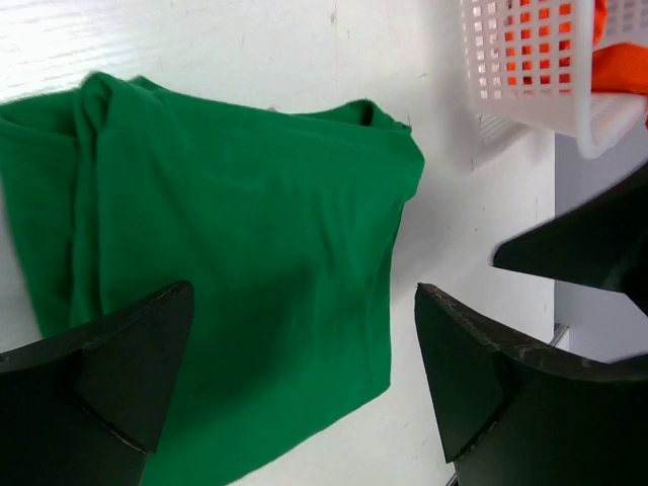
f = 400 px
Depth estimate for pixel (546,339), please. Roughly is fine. Roughly 0.63 m
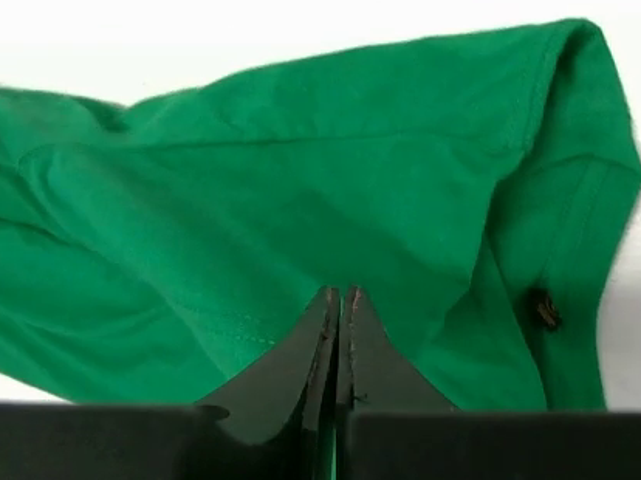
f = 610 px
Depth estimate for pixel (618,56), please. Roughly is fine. Roughly 0.23 m
